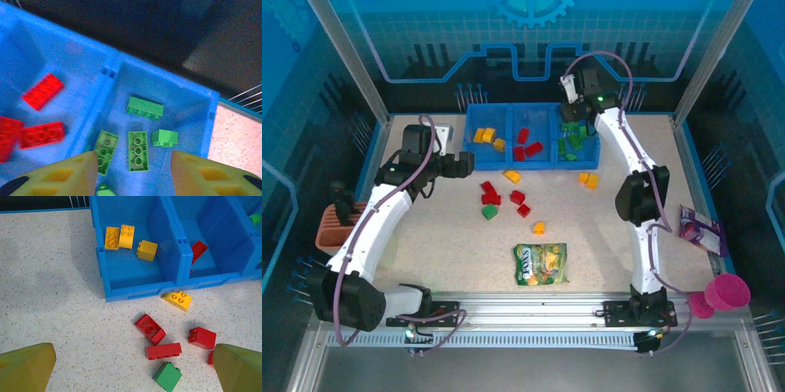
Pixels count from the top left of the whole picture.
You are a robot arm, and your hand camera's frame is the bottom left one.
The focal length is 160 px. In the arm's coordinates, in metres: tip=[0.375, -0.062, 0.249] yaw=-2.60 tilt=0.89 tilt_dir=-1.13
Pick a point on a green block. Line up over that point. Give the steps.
Green block: at (167, 375)
Spot straight below the gripper: (118, 359)
Gap right in the picture ≈ 0.084 m
Gap up in the picture ≈ -0.027 m
Picture right, in the arm's axes = (cos(yaw), sin(yaw)) = (cos(-2.60), sin(-2.60)) = (-0.857, -0.516)
Picture up, in the arm's axes = (-sin(yaw), cos(yaw)) = (0.516, -0.857)
Move = gap right × picture right + gap up × picture up = 0.084 × (-0.857, -0.516) + (-0.027) × (0.516, -0.857) = (-0.086, -0.020) m
Target = tip + move = (0.375, -0.062) + (-0.086, -0.020) = (0.289, -0.082) m
Distance to move = √((-0.086)² + (-0.020)²) = 0.088 m
Already lined up (within 0.02 m)? 0.088 ≥ 0.02, so no
